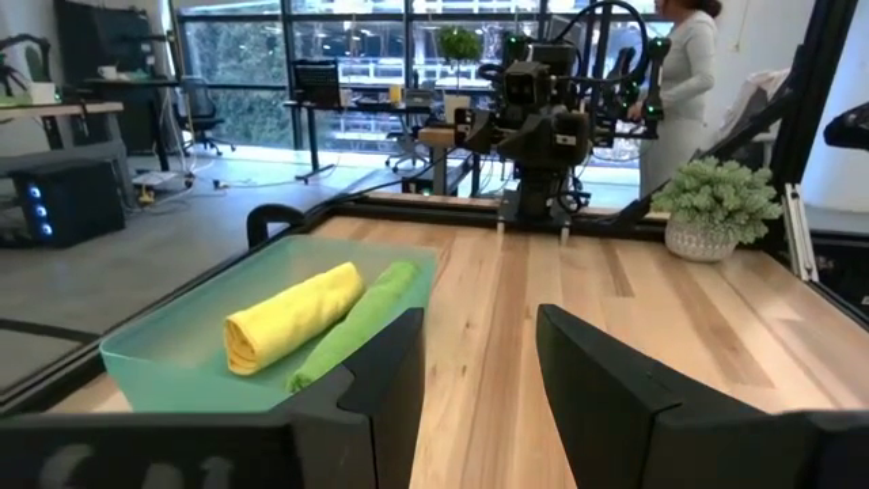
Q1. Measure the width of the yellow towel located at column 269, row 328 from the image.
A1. Approximately 5.0 cm

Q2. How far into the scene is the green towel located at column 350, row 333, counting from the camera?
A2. Approximately 35.5 cm

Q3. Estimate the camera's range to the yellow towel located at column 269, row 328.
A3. Approximately 37.9 cm

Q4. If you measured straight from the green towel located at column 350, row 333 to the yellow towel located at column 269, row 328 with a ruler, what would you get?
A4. Approximately 7.9 cm

